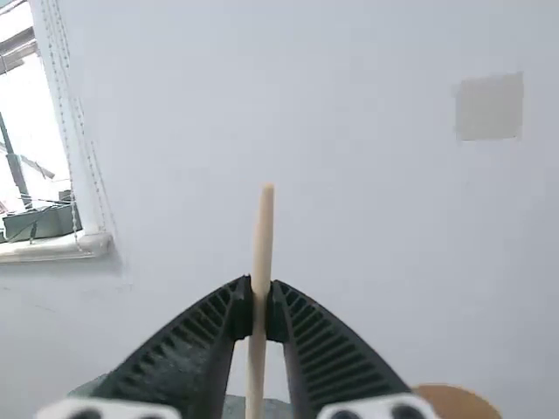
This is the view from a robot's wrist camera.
The camera is separated from the point at (x=162, y=281) by 63.9 cm.
In this image, the depth of the point at (x=225, y=37) is roughly 47.9 cm.
Between the point at (x=40, y=372) and the point at (x=302, y=108), the one that comes first in depth is the point at (x=302, y=108).
